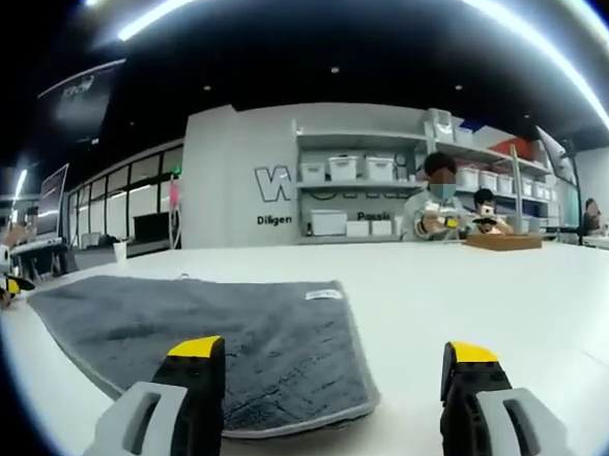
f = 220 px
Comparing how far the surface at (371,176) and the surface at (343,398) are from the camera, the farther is the surface at (371,176).
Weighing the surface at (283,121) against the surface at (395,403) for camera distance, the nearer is the surface at (395,403).
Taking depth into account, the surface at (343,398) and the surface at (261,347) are 0.09 m apart.
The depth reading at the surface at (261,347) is 0.17 m.
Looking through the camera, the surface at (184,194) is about 2.78 m away.
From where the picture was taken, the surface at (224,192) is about 2.84 m away.
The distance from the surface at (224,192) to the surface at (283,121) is 1.27 m.
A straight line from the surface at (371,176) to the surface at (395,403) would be 2.21 m long.
